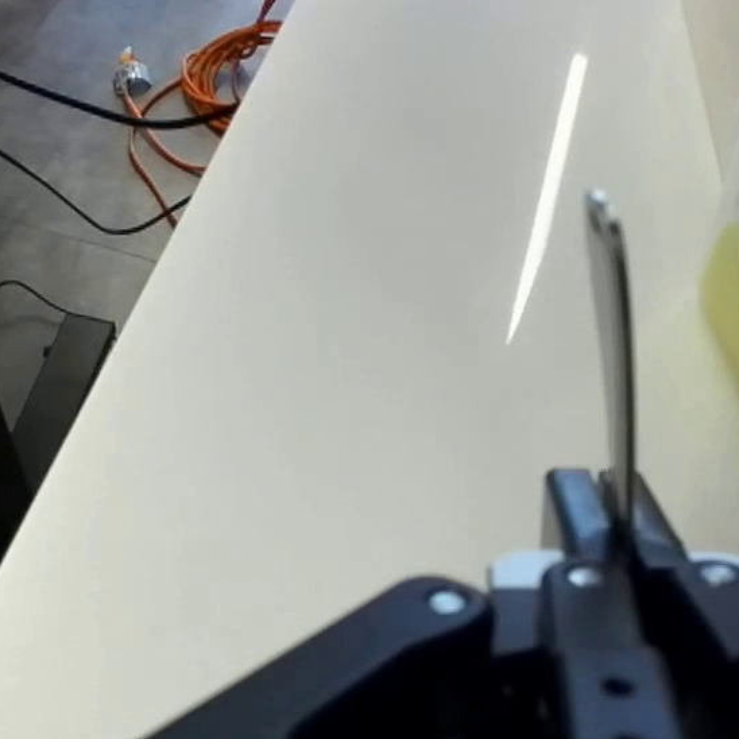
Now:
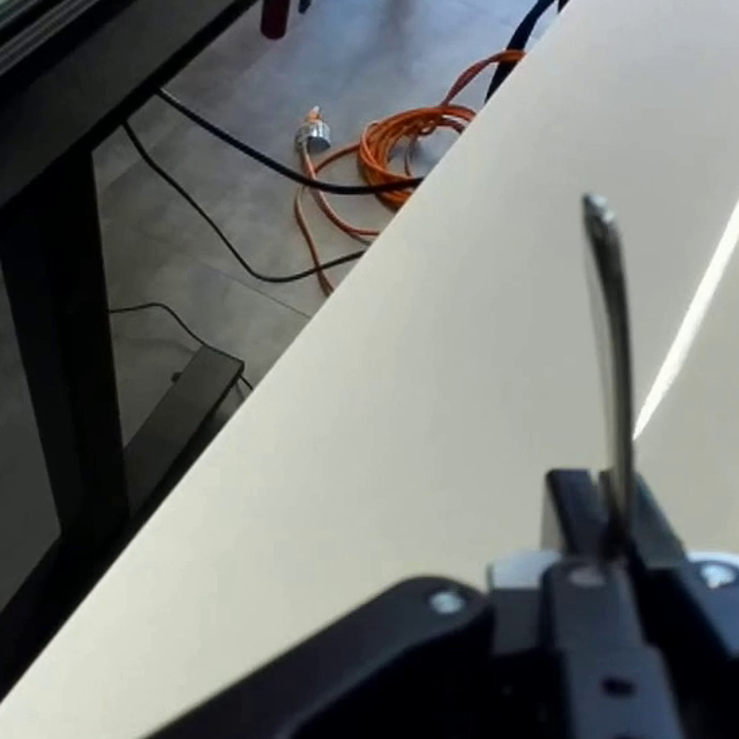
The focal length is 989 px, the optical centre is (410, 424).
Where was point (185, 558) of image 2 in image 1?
[102, 483]
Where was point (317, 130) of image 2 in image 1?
[134, 71]
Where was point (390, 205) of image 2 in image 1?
[218, 134]
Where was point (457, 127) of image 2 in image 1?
[269, 42]
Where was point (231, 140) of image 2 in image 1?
[47, 94]
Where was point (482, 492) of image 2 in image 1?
[376, 364]
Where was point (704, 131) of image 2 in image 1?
out of view
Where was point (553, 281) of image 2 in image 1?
[402, 154]
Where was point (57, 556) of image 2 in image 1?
out of view
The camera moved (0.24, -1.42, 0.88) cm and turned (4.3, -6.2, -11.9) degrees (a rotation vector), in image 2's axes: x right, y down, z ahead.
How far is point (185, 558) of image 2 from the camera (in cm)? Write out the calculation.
Match in image 1: (102, 483)
Lens distortion: small
Without the rotation = (102, 483) rotated by (-4.3, 6.2, 11.9) degrees = (201, 502)
Shift in y = 502 - 558 = -56 px
Pixels from centre = 502 - 424 = 78 px
Depth = (focal length × move down - pixels from centre × move ahead) / shift = (989 × (-1.42) - 78 × 0.88) / (-56) = (-1404.38 - 68.64) / (-56) = -1473.02 / (-56) = 26.3 cm
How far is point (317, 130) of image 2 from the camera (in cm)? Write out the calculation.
Match in image 1: (134, 71)
Lens distortion: small
Without the rotation = (134, 71) rotated by (-4.3, 6.2, 11.9) degrees = (318, 122)
Shift in y = 122 - 130 = -8 px, too small to triangulate
Depth ≈ 166.7 cm
